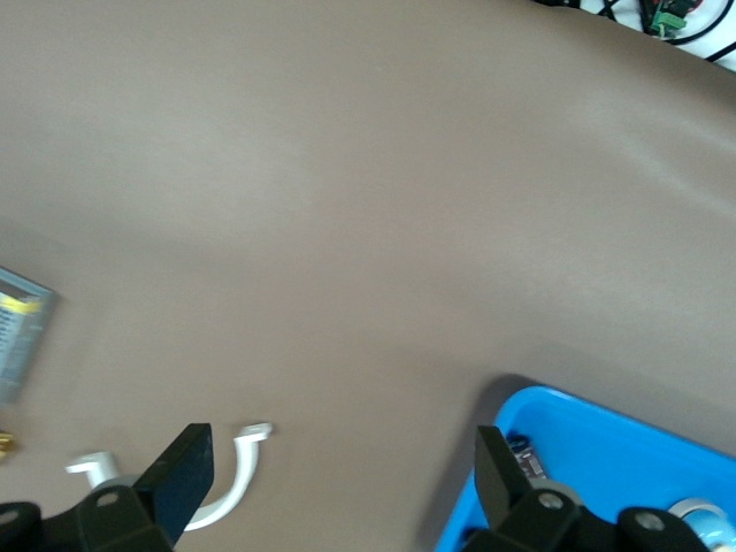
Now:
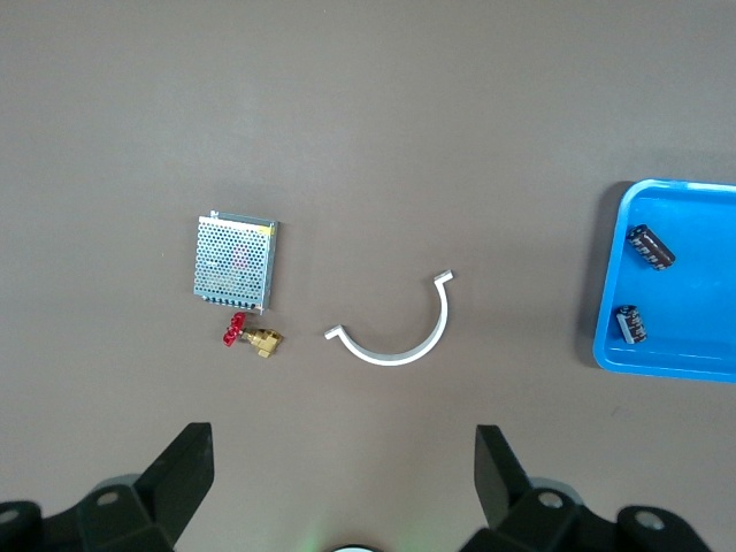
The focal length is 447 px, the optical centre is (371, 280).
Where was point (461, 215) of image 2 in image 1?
[303, 357]
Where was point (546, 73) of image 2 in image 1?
[458, 212]
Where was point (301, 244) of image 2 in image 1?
[80, 331]
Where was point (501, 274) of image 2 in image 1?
[336, 446]
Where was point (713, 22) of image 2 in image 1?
[665, 219]
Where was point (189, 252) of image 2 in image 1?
out of view
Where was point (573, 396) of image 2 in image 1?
out of view
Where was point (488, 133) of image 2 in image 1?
[364, 264]
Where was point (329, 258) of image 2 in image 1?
[113, 360]
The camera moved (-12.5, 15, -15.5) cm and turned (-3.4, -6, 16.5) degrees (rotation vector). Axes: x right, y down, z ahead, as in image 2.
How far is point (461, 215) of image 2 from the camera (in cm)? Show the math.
Match in image 1: (303, 357)
Lens distortion: small
With the camera's turn undone = (303, 357) rotated by (3.4, 6, -16.5) degrees = (370, 339)
Parallax in y = 339 - 215 = 124 px
Pixels from centre = 339 - 280 = 59 px
Depth = (focal length * move down - pixels from centre * move ahead) / parallax = (447 * 15 - 59 * (-15.5)) / 124 = (6705 - (-914.5)) / 124 = 7619.5 / 124 = 61.4 cm
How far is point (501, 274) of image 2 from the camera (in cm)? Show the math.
Match in image 1: (336, 446)
Lens distortion: small
With the camera's turn undone = (336, 446) rotated by (3.4, 6, -16.5) degrees = (426, 414)
Parallax in y = 414 - 274 = 140 px
Pixels from centre = 414 - 280 = 134 px
Depth = (focal length * move down - pixels from centre * move ahead) / parallax = (447 * 15 - 134 * (-15.5)) / 140 = (6705 - (-2077)) / 140 = 8782 / 140 = 62.7 cm
